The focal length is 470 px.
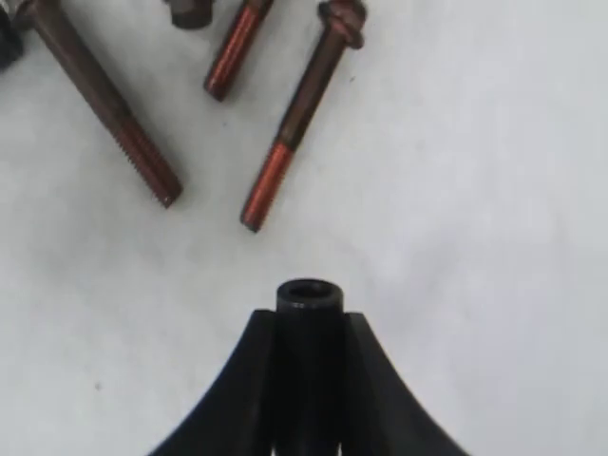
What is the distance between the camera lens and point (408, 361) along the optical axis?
18.7 centimetres

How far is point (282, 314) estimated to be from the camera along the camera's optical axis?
0.347 ft

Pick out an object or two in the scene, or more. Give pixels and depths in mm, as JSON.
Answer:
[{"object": "black sleeve", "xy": [309, 297], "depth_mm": 114}, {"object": "loose bolts", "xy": [295, 118], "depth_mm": 167}]

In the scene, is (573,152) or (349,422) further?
(573,152)

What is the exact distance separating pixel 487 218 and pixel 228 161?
0.104 metres

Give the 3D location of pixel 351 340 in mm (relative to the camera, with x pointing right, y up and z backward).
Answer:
(10, -29, -103)

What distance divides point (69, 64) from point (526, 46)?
0.536 ft

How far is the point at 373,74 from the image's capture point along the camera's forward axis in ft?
0.569

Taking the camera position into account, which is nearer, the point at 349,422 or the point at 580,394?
the point at 349,422

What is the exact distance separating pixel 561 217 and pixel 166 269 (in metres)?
0.158

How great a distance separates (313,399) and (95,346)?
0.323 feet

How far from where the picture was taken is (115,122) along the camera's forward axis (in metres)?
0.154

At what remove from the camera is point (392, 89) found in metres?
0.174

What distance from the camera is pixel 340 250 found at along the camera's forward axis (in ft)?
0.581

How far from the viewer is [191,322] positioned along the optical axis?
0.172m

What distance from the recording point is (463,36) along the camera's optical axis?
176mm

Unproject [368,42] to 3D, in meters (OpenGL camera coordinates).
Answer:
(0.023, 0.061, -0.173)
